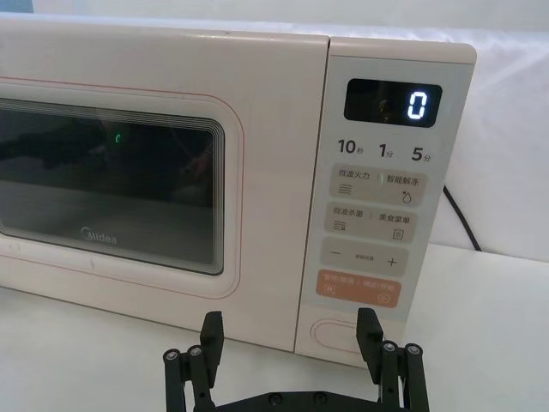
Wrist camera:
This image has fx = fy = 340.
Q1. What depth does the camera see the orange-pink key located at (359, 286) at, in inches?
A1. About 10 in from the camera.

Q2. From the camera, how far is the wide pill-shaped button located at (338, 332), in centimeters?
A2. Its depth is about 26 cm.

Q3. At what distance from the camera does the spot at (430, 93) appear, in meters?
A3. That's 0.19 m.

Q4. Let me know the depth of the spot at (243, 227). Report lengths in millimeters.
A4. Close to 250 mm.

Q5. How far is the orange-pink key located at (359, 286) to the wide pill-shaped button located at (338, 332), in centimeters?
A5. Approximately 5 cm.

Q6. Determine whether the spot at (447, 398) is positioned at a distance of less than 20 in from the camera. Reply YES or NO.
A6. YES

